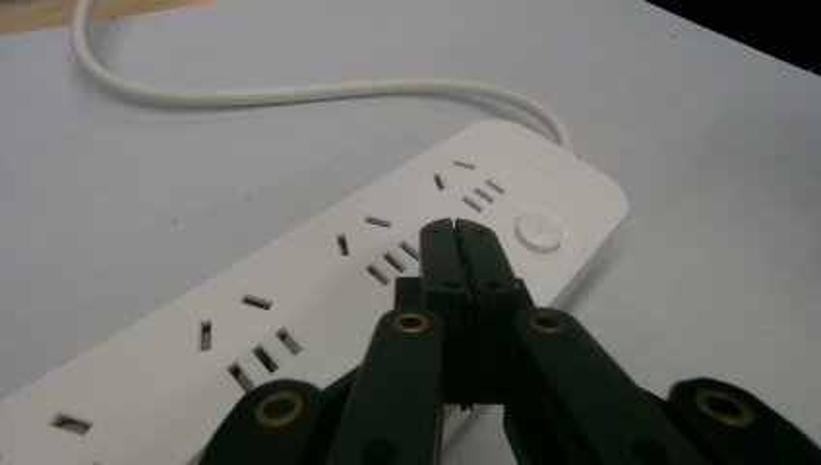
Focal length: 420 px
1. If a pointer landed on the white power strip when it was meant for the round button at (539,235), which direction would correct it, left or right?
right
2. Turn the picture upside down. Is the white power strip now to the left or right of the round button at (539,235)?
right
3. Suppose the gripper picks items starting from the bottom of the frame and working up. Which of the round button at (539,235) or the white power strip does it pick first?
the white power strip
